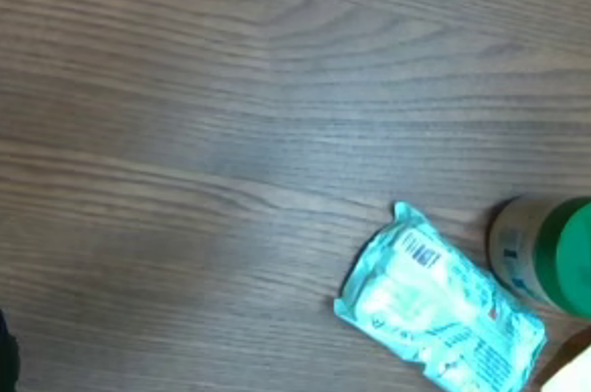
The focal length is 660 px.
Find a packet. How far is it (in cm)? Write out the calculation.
Location: (421, 300)
Endpoints: (365, 253), (530, 374)
Apparent size = √((530 − 365)² + (374 − 253)²) = 205 px
Actual size ≈ 12.1 cm
Depth = focal length × actual size ÷ apparent size = 660 × 12.1 ÷ 205 = 39.0 cm
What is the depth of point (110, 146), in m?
0.385
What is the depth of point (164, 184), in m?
0.389
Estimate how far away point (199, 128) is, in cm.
39.7
